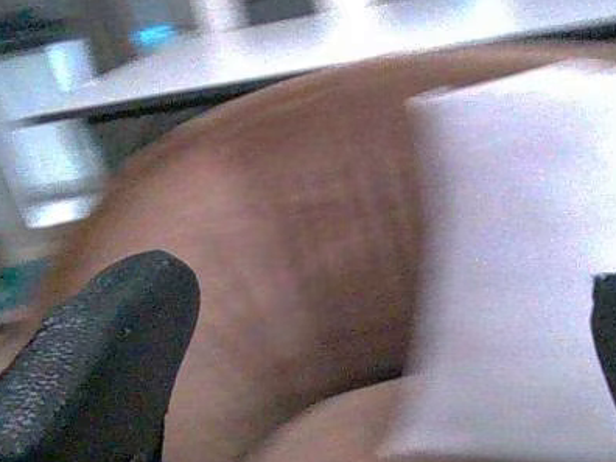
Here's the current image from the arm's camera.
1. Which one's nearer, the point at (570, 72) or the point at (604, 254)?
point at (604, 254)
2. In this image, which is closer: the point at (77, 227) or the point at (173, 260)?
point at (173, 260)
3. So how far away from us is the point at (501, 355) in this picture (inches)?
21.9
4. the depth at the point at (38, 338) (inches)?
2.8
